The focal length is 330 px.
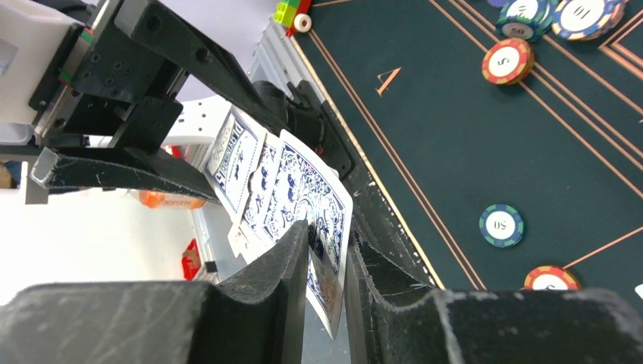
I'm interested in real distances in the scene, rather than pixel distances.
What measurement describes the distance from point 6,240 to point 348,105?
2458 mm

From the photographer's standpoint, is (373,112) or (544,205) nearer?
(544,205)

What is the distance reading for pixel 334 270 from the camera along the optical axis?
113mm

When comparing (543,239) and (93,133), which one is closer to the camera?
(93,133)

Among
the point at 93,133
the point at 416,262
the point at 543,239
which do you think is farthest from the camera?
the point at 416,262

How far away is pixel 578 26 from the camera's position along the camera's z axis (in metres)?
0.260

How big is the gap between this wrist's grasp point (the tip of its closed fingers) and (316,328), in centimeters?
41.5

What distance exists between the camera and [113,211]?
7.587ft

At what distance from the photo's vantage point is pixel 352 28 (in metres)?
0.490

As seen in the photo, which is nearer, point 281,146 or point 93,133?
point 281,146

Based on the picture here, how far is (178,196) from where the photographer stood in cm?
76.3

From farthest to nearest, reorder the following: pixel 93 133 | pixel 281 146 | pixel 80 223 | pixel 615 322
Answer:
1. pixel 80 223
2. pixel 93 133
3. pixel 281 146
4. pixel 615 322

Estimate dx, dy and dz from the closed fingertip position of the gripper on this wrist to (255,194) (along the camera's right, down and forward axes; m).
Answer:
(-0.041, -0.021, 0.046)

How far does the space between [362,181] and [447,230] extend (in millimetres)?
141

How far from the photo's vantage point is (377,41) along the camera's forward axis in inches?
17.76

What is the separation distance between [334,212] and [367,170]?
0.346 meters

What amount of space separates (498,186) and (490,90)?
9.8cm

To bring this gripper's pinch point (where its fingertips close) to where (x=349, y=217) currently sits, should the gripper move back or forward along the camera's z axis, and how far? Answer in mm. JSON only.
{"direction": "back", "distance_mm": 38}

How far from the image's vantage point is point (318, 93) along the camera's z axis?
542mm

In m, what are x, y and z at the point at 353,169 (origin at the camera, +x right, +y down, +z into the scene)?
(0.038, -0.025, 0.476)

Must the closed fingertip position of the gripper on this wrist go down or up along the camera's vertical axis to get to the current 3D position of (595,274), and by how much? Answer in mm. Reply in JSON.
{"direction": "down", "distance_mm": 45}

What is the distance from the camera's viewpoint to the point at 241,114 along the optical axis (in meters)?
0.223

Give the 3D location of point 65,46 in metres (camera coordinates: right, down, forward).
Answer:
(-0.128, -0.069, 0.159)

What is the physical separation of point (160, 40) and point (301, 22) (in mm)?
431

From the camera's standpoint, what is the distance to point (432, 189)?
0.380 m

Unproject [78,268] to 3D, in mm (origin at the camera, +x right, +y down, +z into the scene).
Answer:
(-1632, 539, 2131)

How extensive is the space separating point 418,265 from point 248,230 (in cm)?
25.6
